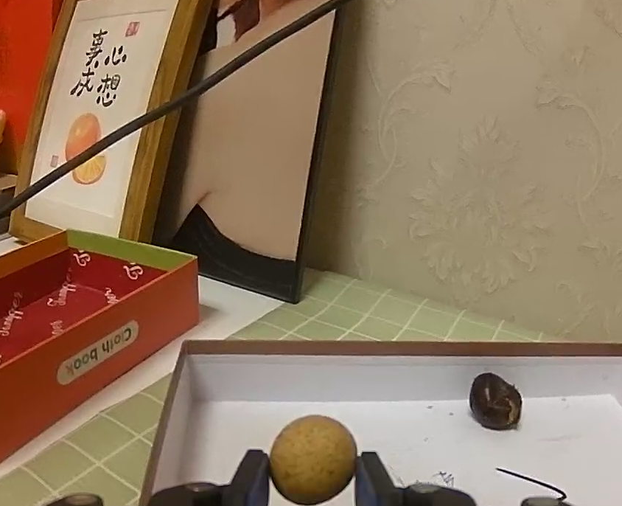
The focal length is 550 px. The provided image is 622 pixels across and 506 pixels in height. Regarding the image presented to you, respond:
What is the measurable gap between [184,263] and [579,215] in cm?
34.4

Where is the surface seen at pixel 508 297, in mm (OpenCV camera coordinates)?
(190, 40, 506)

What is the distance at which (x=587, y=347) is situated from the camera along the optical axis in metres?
0.367

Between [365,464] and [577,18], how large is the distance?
0.439 meters

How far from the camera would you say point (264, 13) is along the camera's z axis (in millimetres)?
495

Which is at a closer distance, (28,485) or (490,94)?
(28,485)

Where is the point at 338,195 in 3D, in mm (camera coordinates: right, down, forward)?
(29, -61, 573)

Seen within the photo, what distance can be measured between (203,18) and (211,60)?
0.046m

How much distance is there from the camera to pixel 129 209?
1.717ft

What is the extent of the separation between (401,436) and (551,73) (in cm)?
33.4

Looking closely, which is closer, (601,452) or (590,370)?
(601,452)

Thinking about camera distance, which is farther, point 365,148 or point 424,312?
point 365,148

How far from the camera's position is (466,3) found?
0.452 meters

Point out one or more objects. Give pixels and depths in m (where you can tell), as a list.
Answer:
- small tan round fruit (314, 458): 0.140 m
- shallow white box (598, 459): 0.305 m
- large portrait (270, 54)
- red open carton (34, 342)

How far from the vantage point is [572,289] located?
0.470m

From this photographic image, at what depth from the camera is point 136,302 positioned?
379 millimetres

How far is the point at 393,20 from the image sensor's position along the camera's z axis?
0.492 metres

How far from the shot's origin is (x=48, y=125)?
0.614 metres
